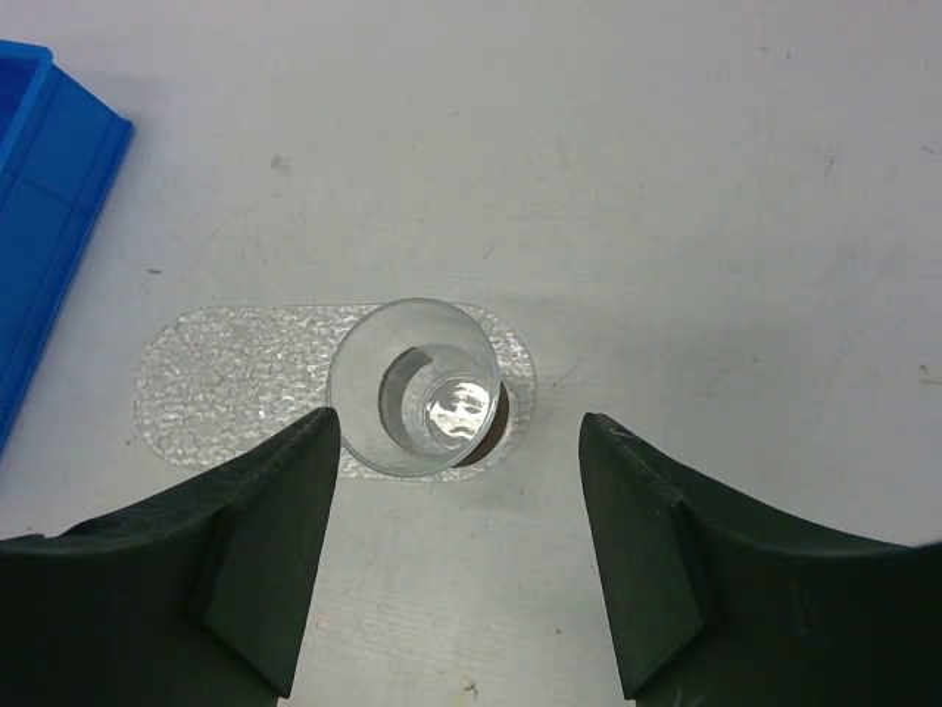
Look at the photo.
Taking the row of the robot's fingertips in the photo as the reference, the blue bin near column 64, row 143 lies above it.
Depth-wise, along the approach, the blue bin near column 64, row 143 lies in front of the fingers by 12.5 inches.
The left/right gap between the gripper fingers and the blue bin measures 11.9 inches left.
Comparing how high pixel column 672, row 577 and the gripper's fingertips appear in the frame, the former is lower.
